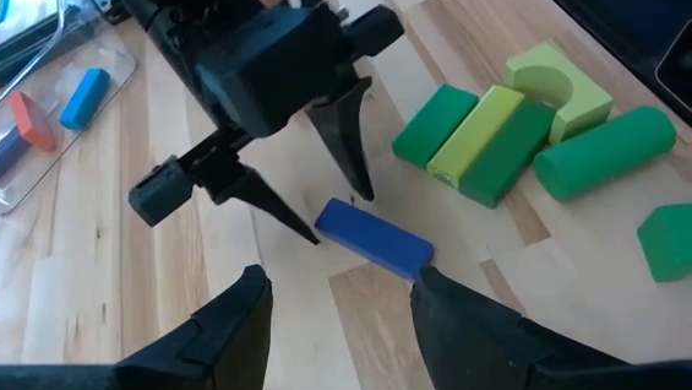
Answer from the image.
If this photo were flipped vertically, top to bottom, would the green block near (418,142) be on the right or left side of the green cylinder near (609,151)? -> left
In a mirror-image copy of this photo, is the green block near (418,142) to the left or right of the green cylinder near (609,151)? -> right
